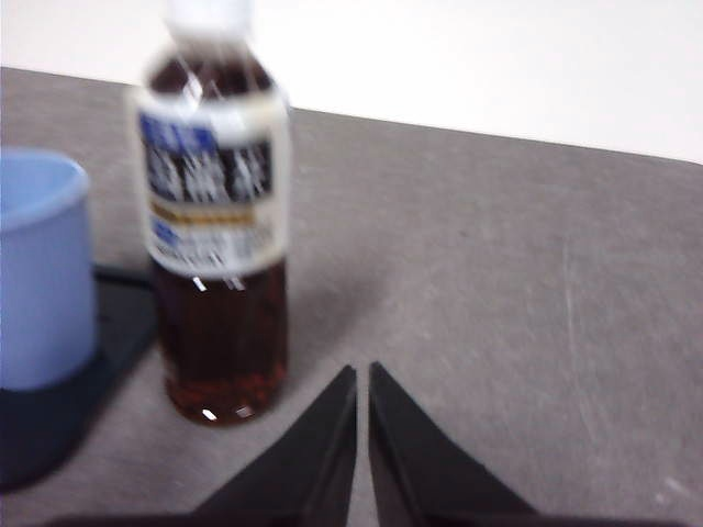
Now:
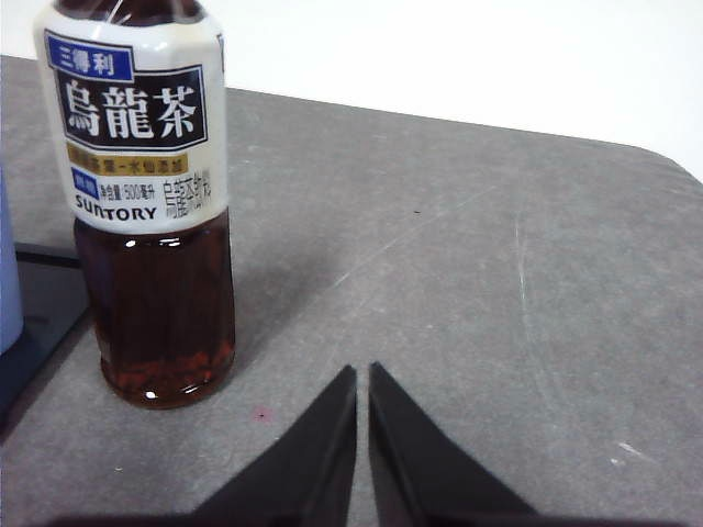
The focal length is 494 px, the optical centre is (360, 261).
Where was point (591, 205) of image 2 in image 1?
[644, 226]
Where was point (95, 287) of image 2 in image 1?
[168, 319]
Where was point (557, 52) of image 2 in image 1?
[611, 66]
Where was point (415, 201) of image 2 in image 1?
[462, 222]
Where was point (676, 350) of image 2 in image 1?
out of view
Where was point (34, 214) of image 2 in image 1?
[108, 237]
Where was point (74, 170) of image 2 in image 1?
[155, 223]
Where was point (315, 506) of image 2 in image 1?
on the gripper
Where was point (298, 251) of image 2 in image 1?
[347, 275]
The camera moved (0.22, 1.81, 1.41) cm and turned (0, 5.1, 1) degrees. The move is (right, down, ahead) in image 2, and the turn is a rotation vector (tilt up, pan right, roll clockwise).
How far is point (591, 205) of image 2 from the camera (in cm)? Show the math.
Match in image 1: (644, 226)
Lens distortion: small
With the camera's turn undone = (644, 226) rotated by (0, -5.1, -1) degrees = (588, 223)
Disparity in y = 223 − 205 = 18 px
Pixels from centre = 223 − 261 = -38 px
Depth = (focal length × move down − pixels from centre × move ahead) ÷ disparity = (494 × 1.81 − (-38) × 1.41) ÷ 18 = (894.14 − (-53.58)) ÷ 18 = 947.72 ÷ 18 = 52.7 cm
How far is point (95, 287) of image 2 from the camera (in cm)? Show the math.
Match in image 1: (168, 319)
Lens distortion: small
With the camera's turn undone = (168, 319) rotated by (0, -5.1, -1) degrees = (117, 325)
Disparity in y = 325 − 287 = 38 px
Pixels from centre = 325 − 261 = 64 px
Depth = (focal length × move down − pixels from centre × move ahead) ÷ disparity = (494 × 1.81 − 64 × 1.41) ÷ 38 = (894.14 − 90.24) ÷ 38 = 803.9 ÷ 38 = 21.2 cm
